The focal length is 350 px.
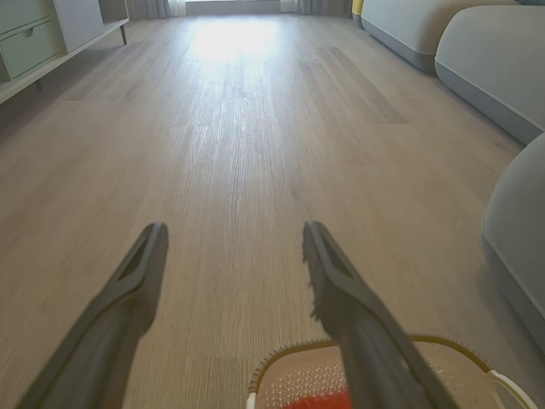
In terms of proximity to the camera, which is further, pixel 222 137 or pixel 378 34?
pixel 378 34

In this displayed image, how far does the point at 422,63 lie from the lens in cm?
165.5

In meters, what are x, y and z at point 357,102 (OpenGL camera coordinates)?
(0.341, 0.413, -1.416)

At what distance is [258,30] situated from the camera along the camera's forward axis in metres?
2.519

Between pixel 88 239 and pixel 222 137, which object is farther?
pixel 222 137

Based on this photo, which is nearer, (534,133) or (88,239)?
(88,239)

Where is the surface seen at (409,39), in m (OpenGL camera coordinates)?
(0.673, 0.815, -1.703)

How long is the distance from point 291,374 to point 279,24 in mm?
2766

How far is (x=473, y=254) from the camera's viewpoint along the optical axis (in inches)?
30.43

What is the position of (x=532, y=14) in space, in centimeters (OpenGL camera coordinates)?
(90.1, 65.8, -119.4)

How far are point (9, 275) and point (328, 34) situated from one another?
2.354 metres

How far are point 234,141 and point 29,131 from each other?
78.2 centimetres

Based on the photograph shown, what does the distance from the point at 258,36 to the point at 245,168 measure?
1731 millimetres

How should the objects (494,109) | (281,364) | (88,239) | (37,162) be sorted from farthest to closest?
(494,109), (37,162), (88,239), (281,364)

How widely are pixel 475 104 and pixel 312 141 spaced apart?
2.130 feet

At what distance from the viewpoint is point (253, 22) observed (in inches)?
109.38

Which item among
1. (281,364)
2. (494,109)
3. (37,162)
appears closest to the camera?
(281,364)

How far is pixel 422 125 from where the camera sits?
125.8cm

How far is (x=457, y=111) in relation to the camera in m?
1.362

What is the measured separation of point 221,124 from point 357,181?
55.7 centimetres

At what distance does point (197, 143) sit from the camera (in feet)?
3.722

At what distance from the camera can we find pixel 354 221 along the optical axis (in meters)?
0.841

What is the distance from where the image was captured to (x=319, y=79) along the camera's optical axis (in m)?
1.643
